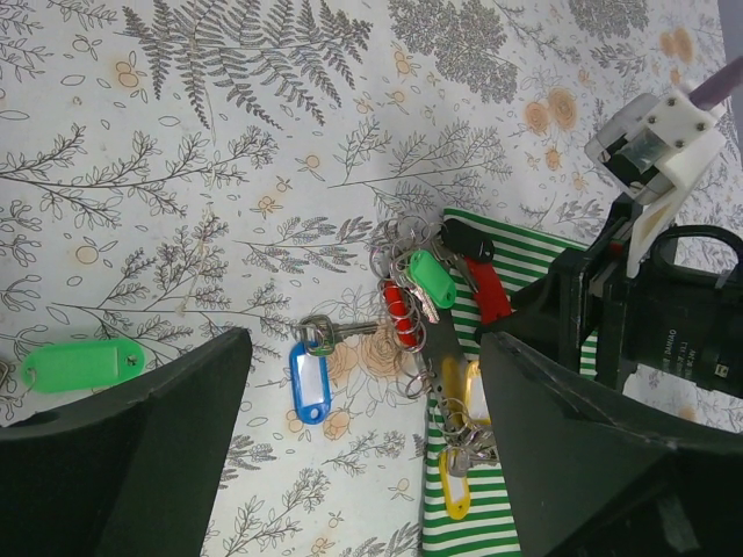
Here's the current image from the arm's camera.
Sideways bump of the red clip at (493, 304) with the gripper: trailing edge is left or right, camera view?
left
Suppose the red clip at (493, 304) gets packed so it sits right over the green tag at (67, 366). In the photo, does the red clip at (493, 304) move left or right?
left
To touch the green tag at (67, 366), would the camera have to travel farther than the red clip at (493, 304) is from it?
no
